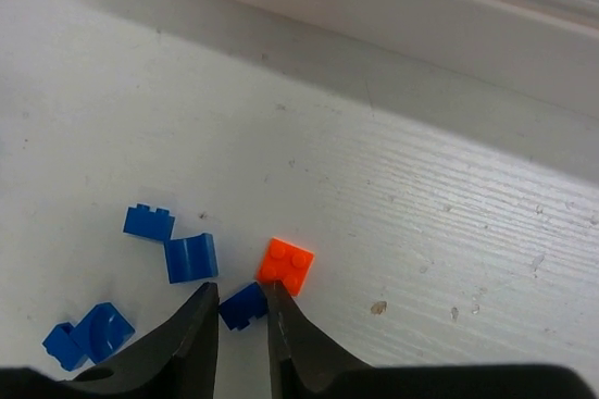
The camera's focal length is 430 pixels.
Question: If this camera image were flipped horizontally twice, which side of the blue brick at (149, 222) would the orange lego at (286, 266) be on: right or left?
Answer: right

Question: Suppose the image is cut in two down the middle and only the right piece is saved. Is the blue brick at (149, 222) in the saved piece?
Answer: no

Question: If you slide a card upward over the picture from the bottom, which of the small dark blue lego at (244, 308) or the blue brick at (149, 222) disappears sooner?
Answer: the small dark blue lego

Question: With y growing downward, would a filter keeping objects whose y is smaller than the y of the small dark blue lego at (244, 308) keep the blue brick at (149, 222)?
Answer: yes

